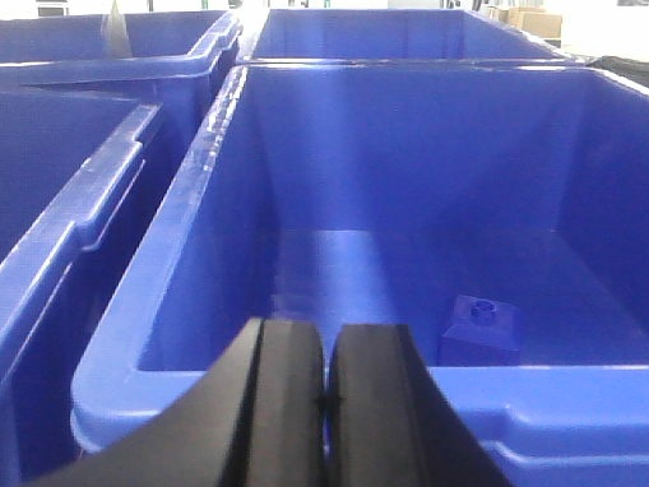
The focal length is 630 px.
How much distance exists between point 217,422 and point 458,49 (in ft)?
3.10

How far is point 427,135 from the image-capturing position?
605 mm

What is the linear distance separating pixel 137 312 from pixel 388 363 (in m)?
0.12

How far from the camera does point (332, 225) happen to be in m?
0.64

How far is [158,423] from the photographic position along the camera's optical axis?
0.08 meters

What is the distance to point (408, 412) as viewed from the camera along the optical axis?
0.302 ft

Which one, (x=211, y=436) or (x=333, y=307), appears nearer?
(x=211, y=436)

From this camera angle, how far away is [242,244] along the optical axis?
0.46 m

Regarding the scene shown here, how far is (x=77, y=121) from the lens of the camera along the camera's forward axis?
475 mm

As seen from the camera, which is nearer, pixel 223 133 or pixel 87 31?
pixel 223 133

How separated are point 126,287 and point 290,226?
1.391ft

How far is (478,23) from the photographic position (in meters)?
0.88

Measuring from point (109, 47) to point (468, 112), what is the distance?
0.42 metres

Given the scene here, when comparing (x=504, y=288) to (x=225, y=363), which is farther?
(x=504, y=288)

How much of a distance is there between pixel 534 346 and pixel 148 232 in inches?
12.73

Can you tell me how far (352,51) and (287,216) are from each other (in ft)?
1.42

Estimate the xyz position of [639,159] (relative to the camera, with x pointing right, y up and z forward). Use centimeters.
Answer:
(24.6, 6.6, 50.0)

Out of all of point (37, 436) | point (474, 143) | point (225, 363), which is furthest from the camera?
point (474, 143)

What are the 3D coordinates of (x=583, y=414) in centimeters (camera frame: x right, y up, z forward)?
(6.8, -4.5, 16.9)

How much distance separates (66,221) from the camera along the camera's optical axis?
274 mm

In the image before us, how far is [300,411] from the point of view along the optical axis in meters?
0.10

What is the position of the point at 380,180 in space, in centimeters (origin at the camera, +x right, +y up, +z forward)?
(5.6, 6.2, 62.2)

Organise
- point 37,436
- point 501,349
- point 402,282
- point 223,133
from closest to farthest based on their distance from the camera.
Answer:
point 37,436 < point 501,349 < point 223,133 < point 402,282
